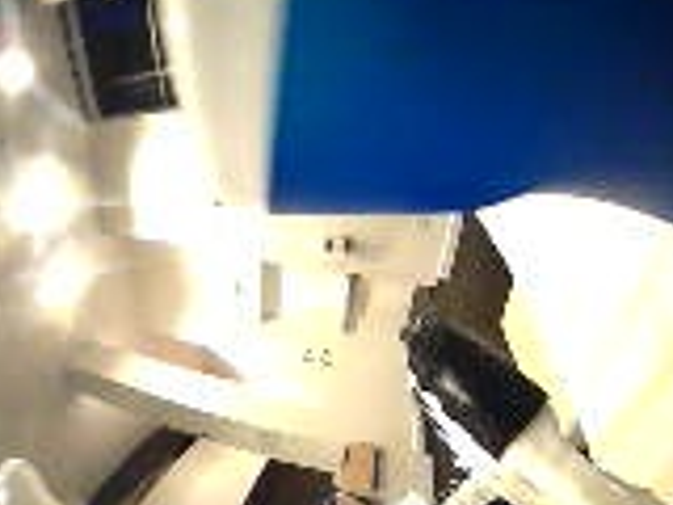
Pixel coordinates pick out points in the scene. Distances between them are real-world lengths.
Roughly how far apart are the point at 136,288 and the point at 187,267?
1.053 metres

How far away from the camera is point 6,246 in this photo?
2145 millimetres

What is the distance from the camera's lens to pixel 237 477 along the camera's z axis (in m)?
3.441

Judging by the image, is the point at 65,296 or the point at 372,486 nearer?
the point at 372,486

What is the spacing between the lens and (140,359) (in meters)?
3.172

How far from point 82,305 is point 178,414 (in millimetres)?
1845

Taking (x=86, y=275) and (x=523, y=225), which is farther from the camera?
(x=86, y=275)

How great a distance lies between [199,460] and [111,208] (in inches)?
141.74

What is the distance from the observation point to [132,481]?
315.7cm

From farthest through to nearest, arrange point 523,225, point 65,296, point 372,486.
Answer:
point 65,296 > point 372,486 > point 523,225

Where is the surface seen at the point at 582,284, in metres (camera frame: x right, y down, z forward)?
(0.259, 0.025, 0.291)

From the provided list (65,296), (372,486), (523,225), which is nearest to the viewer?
(523,225)

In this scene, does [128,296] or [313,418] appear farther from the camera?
[128,296]

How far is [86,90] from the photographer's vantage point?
9.269 ft

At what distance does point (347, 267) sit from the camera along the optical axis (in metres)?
3.285

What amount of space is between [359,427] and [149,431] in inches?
138.61

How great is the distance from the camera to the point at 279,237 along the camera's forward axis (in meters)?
3.262

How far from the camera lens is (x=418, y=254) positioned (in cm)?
314.7

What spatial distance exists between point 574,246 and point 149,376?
377.3 centimetres

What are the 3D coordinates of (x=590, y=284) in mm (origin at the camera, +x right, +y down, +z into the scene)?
(258, 23, 277)

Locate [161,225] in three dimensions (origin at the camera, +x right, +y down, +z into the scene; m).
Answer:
(-1.980, -0.360, 3.358)

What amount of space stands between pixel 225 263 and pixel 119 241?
5.189 ft

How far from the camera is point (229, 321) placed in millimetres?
3897
